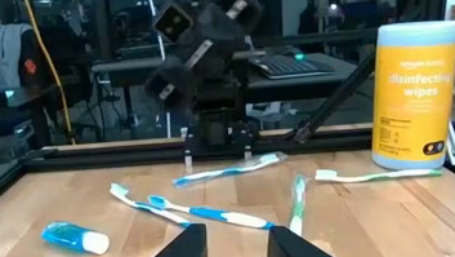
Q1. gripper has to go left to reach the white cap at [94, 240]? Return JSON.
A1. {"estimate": true}

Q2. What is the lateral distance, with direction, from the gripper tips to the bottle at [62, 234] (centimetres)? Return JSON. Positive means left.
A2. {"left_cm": 17.4}

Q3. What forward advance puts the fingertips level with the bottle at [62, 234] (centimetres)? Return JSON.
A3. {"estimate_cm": 34.8}

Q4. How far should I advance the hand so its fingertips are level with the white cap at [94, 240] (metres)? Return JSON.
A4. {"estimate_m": 0.324}

